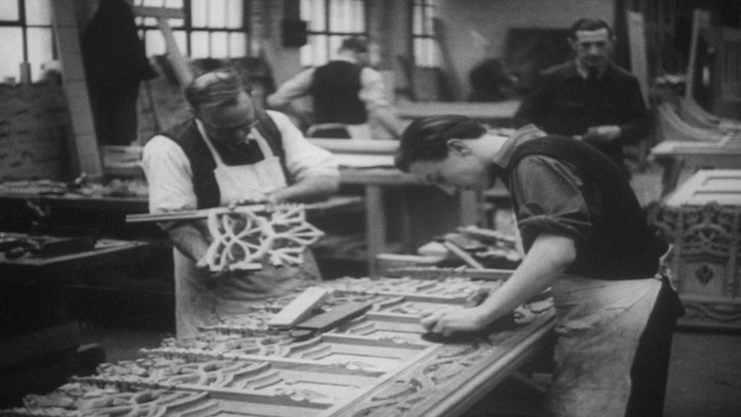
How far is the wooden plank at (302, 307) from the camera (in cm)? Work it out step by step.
Opposite edges: (277, 327), (324, 287)
Actual size ≈ 17.7 cm
Size in pixels = √((324 − 277)² + (327 − 287)²) = 62 px
Focal length ≈ 1060 px
Distance = focal length × actual size / size in pixels = 1060 × 17.7 / 62 = 302.6 cm
